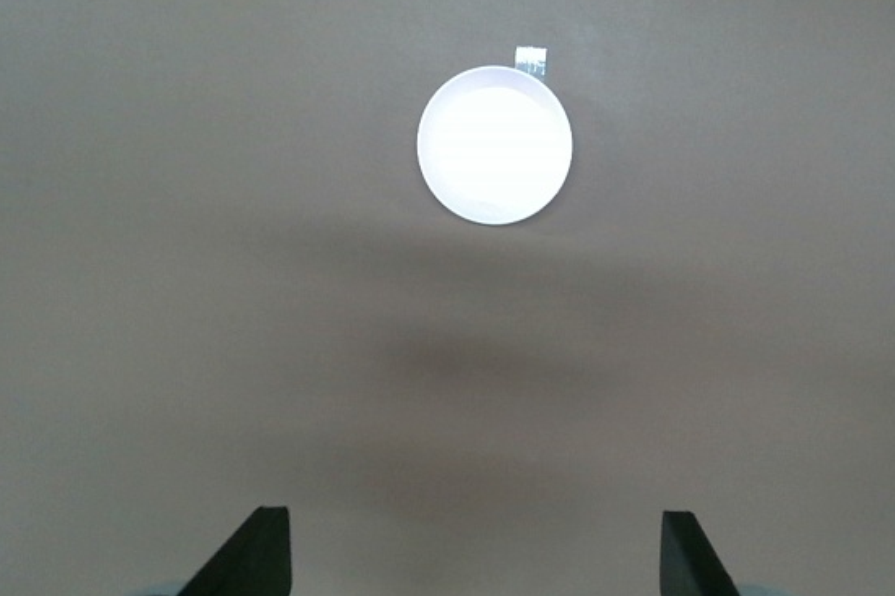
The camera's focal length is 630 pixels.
Considering only the image's vertical axis, to reach the small pale tag seen at column 533, row 57, which way does the white bowl seen at column 494, row 148 need to move?
=> Up
Do the jaws appear to the right of the small pale tag seen at column 533, row 57? (yes/no)
=> No
